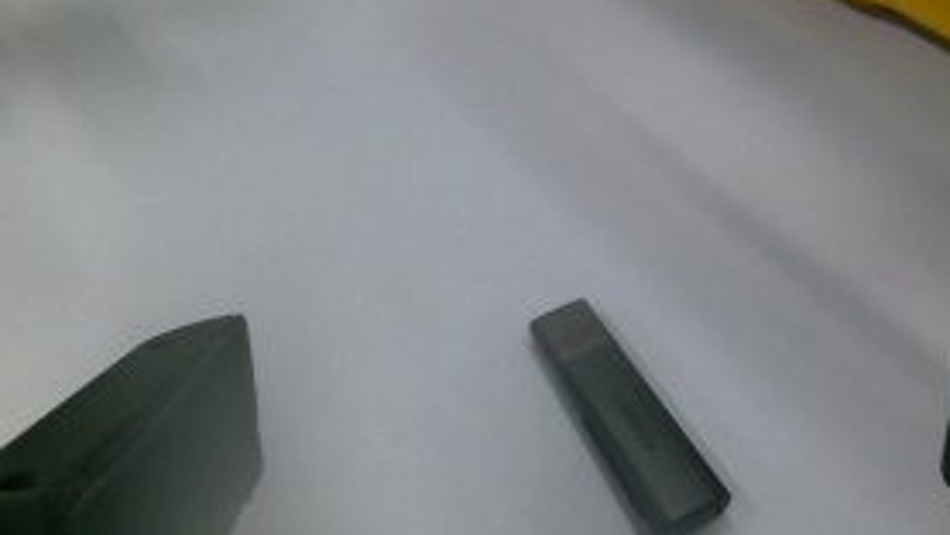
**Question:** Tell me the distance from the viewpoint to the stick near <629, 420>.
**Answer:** 163 mm

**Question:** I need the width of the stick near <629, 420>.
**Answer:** 17 mm

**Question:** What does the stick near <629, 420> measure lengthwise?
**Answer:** 61 mm

